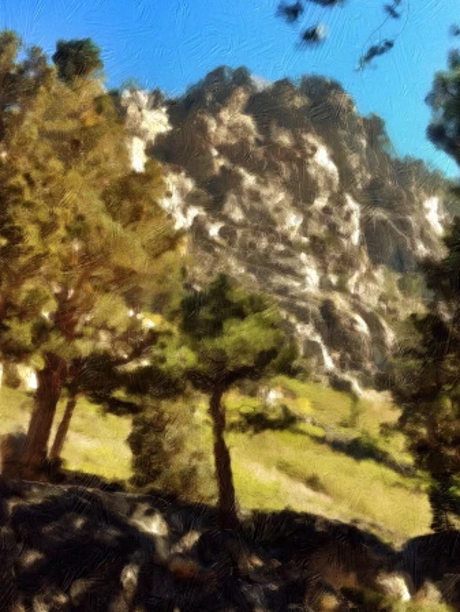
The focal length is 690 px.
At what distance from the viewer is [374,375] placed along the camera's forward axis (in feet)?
31.8

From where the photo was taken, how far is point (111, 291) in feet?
37.2

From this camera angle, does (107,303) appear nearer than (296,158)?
No

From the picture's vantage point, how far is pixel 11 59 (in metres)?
8.83

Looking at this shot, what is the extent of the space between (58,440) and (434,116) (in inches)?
317

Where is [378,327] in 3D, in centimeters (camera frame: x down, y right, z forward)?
(30, 204, 938)

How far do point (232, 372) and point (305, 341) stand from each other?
161cm

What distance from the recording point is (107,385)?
11.7 metres

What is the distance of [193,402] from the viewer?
12368mm

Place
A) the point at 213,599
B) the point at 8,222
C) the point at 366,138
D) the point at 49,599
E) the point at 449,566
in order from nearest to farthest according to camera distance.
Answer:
the point at 366,138 < the point at 49,599 < the point at 213,599 < the point at 8,222 < the point at 449,566

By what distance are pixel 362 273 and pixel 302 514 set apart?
733 centimetres

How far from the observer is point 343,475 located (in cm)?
1254

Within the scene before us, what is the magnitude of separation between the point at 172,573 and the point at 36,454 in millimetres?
3706

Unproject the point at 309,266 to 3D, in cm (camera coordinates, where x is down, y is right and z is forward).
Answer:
(-51, 103, 895)

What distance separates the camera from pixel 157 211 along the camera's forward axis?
423 inches

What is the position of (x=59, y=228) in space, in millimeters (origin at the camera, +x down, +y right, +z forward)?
(-1178, -2605, 10760)

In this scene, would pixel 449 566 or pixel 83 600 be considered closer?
pixel 83 600

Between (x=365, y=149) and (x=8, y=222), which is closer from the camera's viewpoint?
(x=365, y=149)

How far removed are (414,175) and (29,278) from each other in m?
6.81

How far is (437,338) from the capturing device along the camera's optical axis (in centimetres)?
808

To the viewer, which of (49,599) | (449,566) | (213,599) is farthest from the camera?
(449,566)

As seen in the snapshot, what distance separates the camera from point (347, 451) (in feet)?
39.1

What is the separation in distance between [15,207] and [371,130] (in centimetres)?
616
